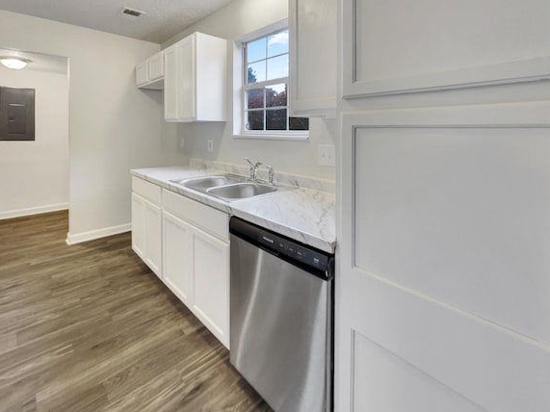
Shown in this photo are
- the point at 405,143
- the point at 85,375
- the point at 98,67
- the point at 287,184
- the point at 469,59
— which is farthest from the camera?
the point at 98,67

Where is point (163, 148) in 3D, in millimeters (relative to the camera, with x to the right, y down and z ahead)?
(-1496, -766, 4147)

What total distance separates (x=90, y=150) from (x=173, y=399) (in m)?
3.14

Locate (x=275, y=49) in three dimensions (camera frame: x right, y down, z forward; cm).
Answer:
(0, -124, 248)

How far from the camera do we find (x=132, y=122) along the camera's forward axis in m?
3.90

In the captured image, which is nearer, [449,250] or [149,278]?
[449,250]

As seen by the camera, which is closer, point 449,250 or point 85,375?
point 449,250

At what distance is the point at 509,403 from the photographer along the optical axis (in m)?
0.70

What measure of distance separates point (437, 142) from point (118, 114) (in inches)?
154

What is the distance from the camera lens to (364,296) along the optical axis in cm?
97

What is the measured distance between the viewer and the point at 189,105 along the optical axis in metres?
2.78

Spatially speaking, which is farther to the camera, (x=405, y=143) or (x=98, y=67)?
(x=98, y=67)

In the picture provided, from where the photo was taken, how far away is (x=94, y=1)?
2.75 meters

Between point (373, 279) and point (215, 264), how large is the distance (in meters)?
1.04

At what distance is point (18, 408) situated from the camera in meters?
1.43

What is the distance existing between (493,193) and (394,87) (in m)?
0.35

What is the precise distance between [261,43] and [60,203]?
4528 millimetres

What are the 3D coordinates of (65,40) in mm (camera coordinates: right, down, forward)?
(-2262, -1778, 3293)

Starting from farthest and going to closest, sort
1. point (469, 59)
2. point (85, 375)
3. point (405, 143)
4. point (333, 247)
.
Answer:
point (85, 375), point (333, 247), point (405, 143), point (469, 59)

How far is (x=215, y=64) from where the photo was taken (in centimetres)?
276

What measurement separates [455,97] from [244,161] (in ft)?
7.08

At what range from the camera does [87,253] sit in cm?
332

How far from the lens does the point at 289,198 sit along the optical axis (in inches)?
71.0
